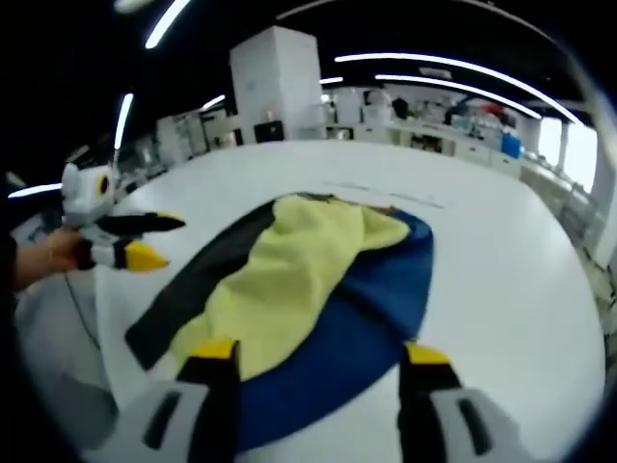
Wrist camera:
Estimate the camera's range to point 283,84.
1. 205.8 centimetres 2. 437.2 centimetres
1
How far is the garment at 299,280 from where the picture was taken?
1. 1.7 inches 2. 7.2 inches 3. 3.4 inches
2
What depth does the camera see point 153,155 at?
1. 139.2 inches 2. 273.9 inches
1
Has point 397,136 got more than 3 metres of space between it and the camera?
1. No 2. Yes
1
